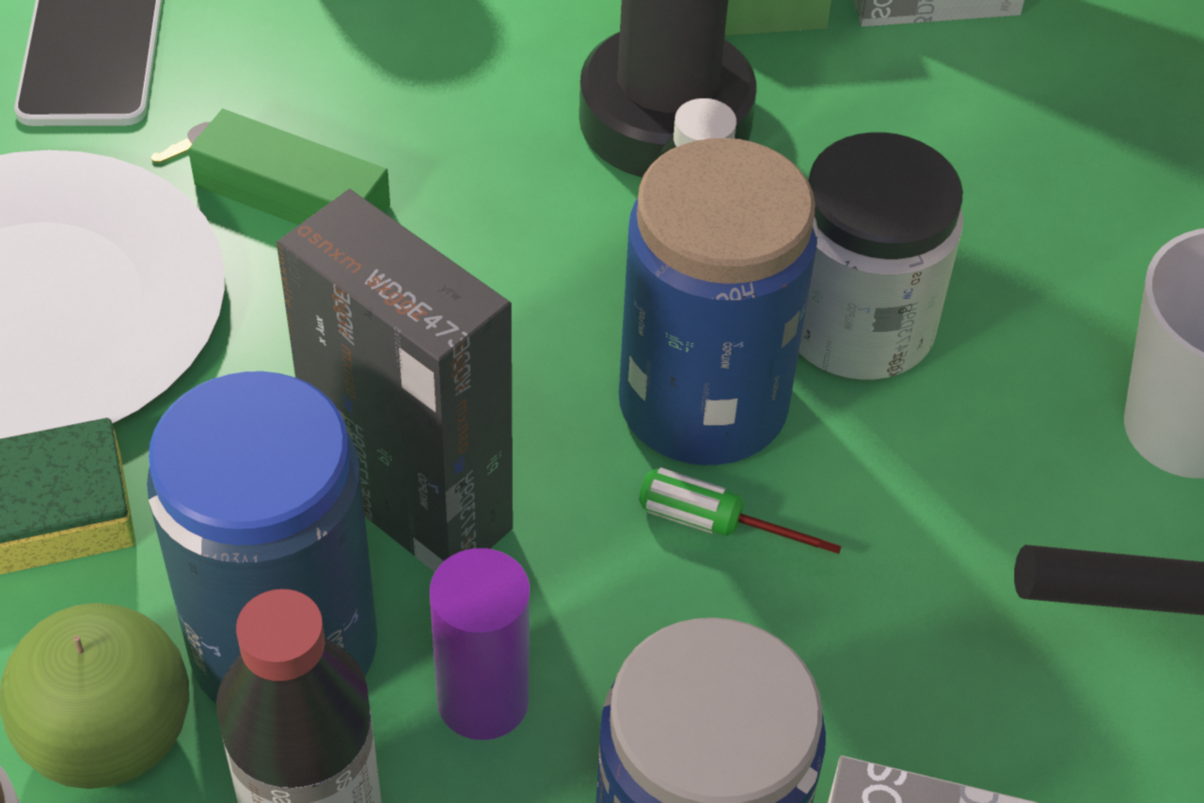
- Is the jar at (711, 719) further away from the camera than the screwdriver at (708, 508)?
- no
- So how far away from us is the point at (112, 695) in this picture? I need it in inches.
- ~31.9 inches
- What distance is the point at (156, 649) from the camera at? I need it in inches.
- ~32.7 inches
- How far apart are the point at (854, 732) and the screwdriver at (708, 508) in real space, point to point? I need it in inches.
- ~4.9 inches
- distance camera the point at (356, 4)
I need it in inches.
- ~46.0 inches
